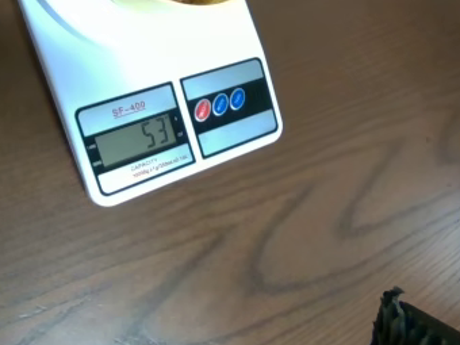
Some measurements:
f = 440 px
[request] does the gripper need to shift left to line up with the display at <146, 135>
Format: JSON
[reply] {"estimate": true}
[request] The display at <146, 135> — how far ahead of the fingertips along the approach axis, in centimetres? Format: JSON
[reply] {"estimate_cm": 18.9}
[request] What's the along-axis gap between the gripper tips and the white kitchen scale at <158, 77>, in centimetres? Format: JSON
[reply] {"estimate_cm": 20.9}
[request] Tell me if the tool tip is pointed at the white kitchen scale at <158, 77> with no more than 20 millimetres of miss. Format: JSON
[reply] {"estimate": true}
